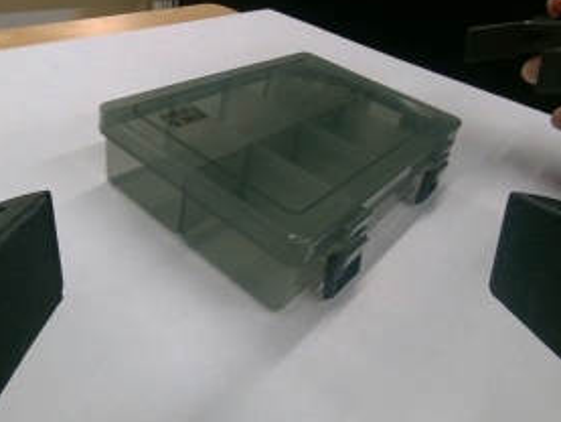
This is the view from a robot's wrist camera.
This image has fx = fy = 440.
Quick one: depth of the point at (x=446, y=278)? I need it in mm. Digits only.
249

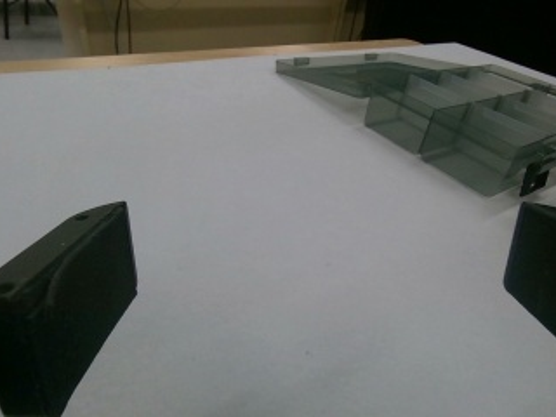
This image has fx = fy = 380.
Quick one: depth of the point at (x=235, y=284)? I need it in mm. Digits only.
176

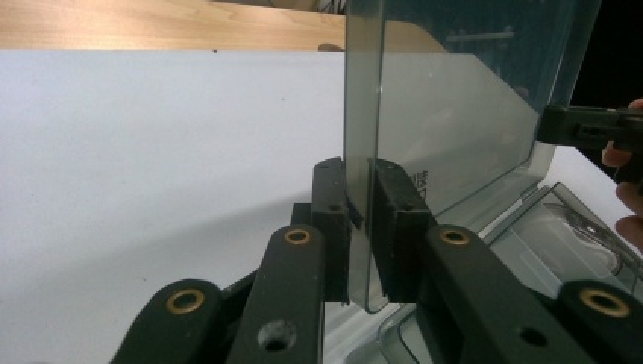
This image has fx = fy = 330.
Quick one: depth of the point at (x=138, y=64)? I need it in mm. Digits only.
184

